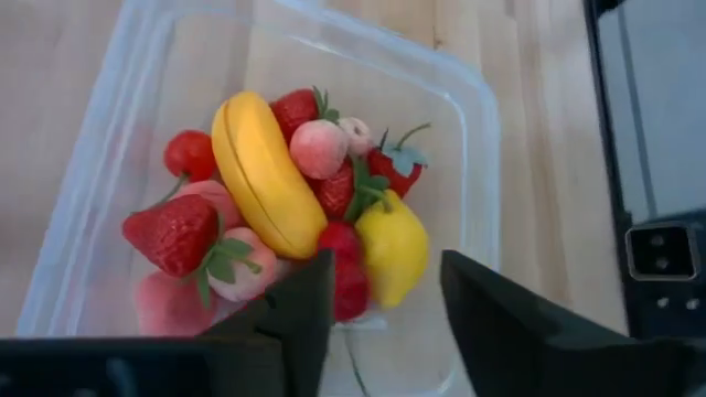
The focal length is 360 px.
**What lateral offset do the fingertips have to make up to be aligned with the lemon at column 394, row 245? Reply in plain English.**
Centering the tool tip on the lemon at column 394, row 245 calls for a sideways translation of 0.9 cm to the right.

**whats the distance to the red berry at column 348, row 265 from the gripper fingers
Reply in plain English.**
The separation between the fingertips and the red berry at column 348, row 265 measures 5.3 cm.

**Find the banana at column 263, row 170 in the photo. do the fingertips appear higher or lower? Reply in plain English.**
In the photo, the fingertips appear lower than the banana at column 263, row 170.

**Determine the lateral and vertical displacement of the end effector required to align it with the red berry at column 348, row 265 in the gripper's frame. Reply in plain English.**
To center the red berry at column 348, row 265 on the tool axis, the gripper moves 1.4 cm to the left and 2.6 cm down.

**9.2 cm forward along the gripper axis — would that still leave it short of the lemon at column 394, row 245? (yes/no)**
No

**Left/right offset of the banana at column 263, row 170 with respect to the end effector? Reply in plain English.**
Compared with the fingertips, the banana at column 263, row 170 sits off to the side by 5.2 cm to the left.

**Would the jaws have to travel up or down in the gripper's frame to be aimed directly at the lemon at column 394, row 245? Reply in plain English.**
In the gripper's frame, the vertical direction toward the lemon at column 394, row 245 is down.

